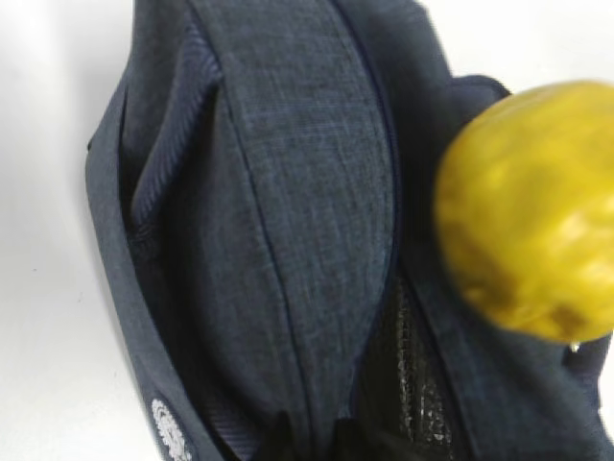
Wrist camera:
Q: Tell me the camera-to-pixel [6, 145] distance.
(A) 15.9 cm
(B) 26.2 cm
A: (B) 26.2 cm
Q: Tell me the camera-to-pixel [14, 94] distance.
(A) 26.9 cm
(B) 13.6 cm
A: (A) 26.9 cm
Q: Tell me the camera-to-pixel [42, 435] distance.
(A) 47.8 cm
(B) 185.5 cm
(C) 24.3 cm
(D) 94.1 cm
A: (C) 24.3 cm
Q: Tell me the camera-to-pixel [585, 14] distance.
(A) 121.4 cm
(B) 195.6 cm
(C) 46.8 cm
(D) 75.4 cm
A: (C) 46.8 cm
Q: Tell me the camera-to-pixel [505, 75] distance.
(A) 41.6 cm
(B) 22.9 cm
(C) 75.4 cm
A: (A) 41.6 cm
